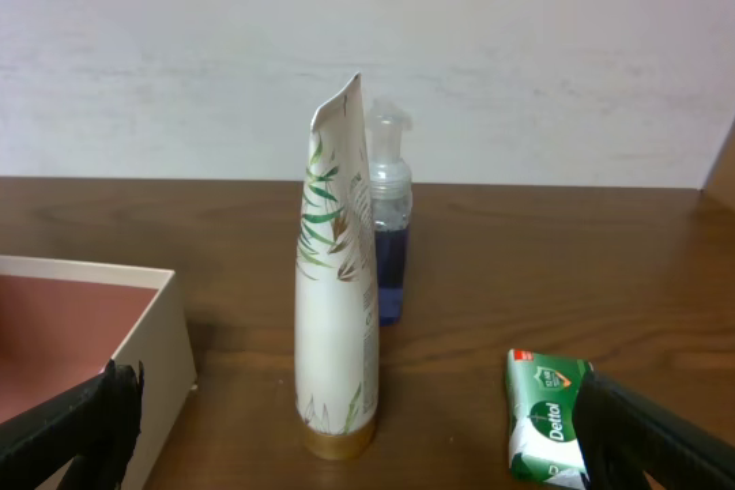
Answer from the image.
Tell me which of the white leaf-printed tube at (336, 272) and the green Dettol soap at (542, 380) is more distant from the lens.
(A) the white leaf-printed tube
(B) the green Dettol soap
(B) the green Dettol soap

Jaw opening for the white leaf-printed tube at (336, 272)?
(A) 3.7 centimeters
(B) 6.9 centimeters
(C) 12.8 centimeters
(A) 3.7 centimeters

